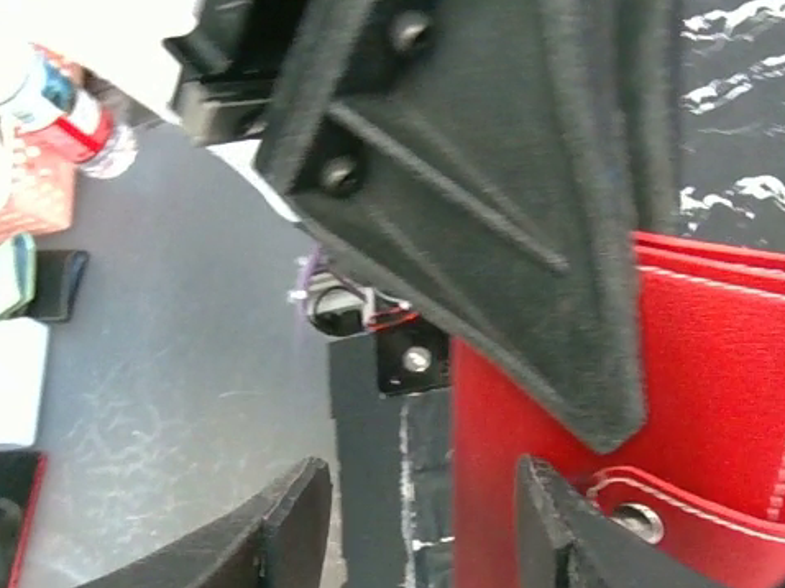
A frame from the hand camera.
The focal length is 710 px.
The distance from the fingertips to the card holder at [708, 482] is 57 millimetres.
